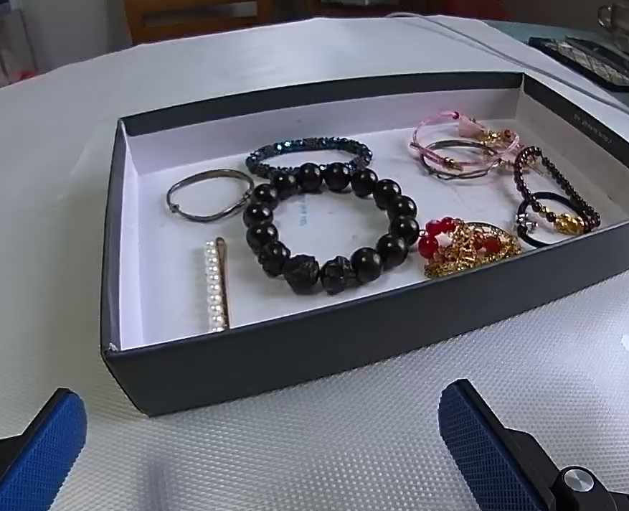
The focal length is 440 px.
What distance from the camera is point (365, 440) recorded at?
140mm

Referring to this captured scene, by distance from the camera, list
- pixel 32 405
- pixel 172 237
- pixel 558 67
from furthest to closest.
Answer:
pixel 558 67, pixel 172 237, pixel 32 405

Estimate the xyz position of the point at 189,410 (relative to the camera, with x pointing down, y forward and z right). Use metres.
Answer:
(0.055, 0.146, -0.044)

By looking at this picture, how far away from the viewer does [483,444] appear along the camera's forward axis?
0.083 meters

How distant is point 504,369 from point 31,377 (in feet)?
0.633

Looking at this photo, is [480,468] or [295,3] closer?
[480,468]

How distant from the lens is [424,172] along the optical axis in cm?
25.5

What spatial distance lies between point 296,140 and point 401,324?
16.7 cm

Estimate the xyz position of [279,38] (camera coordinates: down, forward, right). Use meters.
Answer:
(-0.259, 0.482, -0.036)

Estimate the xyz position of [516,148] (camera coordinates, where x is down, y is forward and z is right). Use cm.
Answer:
(-7.3, 27.7, 14.1)

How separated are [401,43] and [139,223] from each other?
1.274 ft

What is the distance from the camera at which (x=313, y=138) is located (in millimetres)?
271

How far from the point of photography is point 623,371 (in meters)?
0.155

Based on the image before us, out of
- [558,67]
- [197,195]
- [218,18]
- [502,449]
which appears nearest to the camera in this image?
[502,449]

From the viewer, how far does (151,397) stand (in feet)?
0.437

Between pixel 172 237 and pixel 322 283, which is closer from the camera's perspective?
pixel 322 283

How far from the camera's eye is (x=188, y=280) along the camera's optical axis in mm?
191

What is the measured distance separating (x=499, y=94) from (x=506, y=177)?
0.092 metres

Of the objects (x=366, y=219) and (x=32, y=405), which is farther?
(x=366, y=219)

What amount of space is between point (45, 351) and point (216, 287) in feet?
0.268

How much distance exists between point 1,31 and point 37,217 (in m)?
1.041

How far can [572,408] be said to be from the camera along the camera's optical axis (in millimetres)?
145

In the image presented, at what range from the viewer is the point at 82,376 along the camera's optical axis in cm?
15.4
